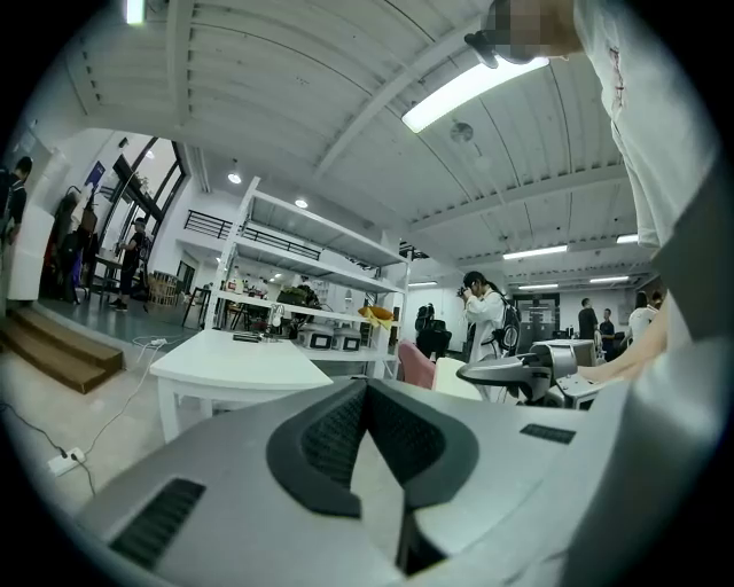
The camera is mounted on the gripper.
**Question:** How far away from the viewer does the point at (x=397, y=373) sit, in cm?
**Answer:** I'd say 200.0 centimetres.

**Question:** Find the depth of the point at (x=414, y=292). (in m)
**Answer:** Depth: 6.036 metres.

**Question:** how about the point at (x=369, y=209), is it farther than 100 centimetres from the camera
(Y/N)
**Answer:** Y

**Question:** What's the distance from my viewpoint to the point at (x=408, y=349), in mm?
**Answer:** About 1327 millimetres.

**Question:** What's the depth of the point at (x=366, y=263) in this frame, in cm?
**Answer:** That's 254.7 centimetres.

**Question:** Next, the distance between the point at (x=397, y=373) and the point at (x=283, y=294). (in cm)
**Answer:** It comes to 159.4 centimetres.

